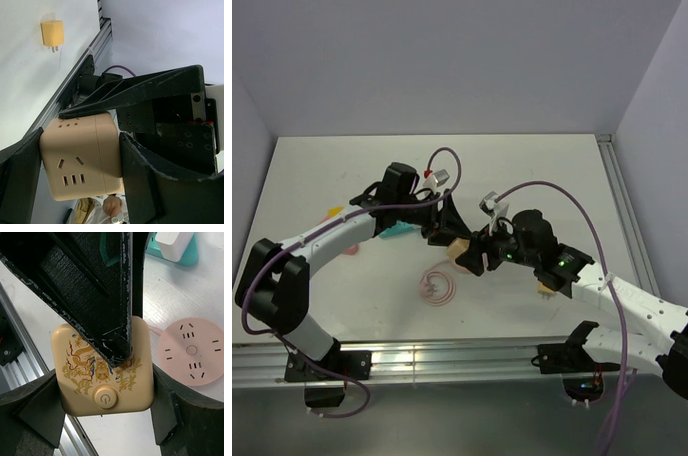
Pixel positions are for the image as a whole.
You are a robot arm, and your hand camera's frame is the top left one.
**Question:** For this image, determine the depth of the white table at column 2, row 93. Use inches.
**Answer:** That's 12 in.

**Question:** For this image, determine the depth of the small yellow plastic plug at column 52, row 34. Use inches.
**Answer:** That's 13 in.

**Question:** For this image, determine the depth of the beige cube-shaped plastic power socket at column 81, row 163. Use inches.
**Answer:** That's 5 in.

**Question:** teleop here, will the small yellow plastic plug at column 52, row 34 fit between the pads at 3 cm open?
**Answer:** no

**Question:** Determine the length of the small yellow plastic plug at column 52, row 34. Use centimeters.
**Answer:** Around 6 cm long.

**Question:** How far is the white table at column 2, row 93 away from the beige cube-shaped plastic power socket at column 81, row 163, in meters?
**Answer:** That's roughly 0.23 m.

